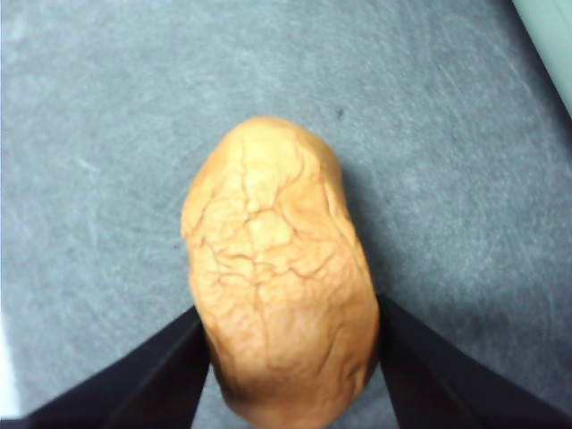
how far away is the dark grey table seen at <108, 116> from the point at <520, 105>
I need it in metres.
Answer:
0.159 m
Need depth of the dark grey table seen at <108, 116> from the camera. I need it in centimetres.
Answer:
15.9 cm
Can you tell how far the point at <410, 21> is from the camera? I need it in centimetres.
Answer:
16.3 cm
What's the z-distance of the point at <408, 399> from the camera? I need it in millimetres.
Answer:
94 mm
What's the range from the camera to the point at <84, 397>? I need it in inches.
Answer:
2.8 in
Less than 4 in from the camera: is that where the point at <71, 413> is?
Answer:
yes
